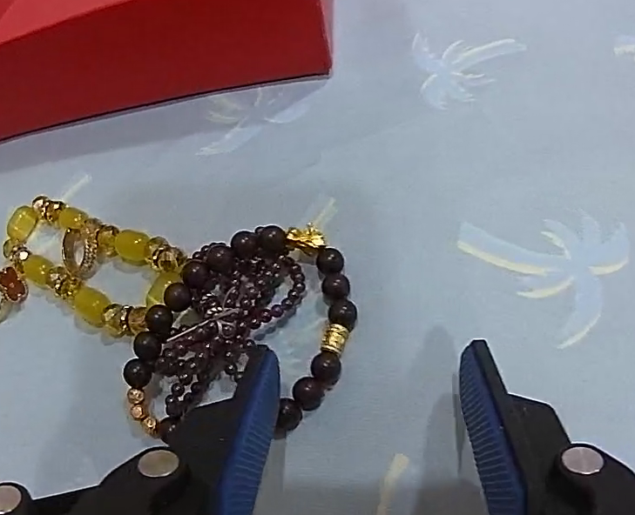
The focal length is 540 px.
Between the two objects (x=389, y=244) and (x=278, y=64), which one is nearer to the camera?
(x=389, y=244)

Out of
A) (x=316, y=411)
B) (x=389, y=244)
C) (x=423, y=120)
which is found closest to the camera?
(x=316, y=411)

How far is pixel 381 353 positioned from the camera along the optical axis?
0.466 ft

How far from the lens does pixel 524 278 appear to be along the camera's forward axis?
0.14 meters

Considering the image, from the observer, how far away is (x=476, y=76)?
187 millimetres

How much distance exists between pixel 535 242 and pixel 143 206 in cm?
13.1

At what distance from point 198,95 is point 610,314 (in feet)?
0.56

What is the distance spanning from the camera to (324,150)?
0.598 ft

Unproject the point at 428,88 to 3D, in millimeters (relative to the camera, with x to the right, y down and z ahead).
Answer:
(40, -62, 189)

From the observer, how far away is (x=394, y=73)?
0.20 metres

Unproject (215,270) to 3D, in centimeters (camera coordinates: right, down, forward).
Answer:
(-2.9, 0.4, 15.3)

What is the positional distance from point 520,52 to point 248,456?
6.95 inches

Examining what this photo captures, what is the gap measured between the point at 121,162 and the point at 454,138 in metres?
0.12

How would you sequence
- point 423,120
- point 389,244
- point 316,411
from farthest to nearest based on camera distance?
point 423,120, point 389,244, point 316,411

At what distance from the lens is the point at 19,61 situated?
7.22 inches

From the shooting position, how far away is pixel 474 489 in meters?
0.12

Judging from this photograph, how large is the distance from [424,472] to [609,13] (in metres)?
0.20

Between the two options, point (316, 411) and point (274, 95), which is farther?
point (274, 95)

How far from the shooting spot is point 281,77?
20.1 centimetres

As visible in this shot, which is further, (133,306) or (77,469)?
(133,306)

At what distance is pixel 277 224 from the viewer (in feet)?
0.56

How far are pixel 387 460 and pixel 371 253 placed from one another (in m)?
0.06

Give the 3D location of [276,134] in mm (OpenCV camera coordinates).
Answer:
(-15, -44, 190)
